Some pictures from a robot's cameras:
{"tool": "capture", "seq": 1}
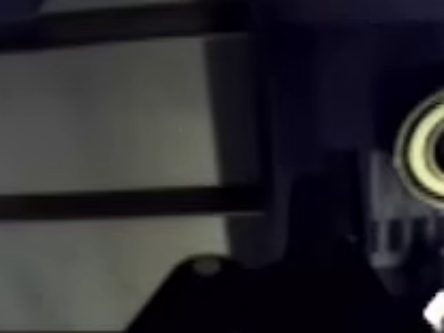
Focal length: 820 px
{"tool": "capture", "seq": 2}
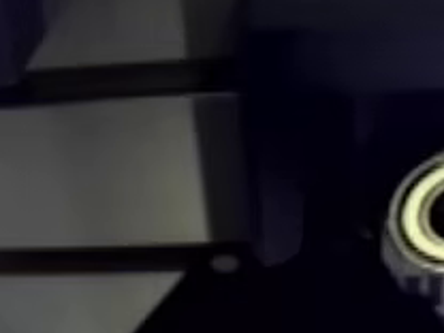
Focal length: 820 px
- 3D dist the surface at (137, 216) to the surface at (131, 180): 10 millimeters
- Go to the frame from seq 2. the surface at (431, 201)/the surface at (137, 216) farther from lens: the surface at (137, 216)
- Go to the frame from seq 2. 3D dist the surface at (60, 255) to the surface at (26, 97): 48 millimeters
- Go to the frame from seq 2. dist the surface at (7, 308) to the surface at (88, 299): 25 millimeters
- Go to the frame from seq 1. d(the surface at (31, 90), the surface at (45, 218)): 40 millimeters
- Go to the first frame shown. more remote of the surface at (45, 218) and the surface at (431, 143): the surface at (45, 218)
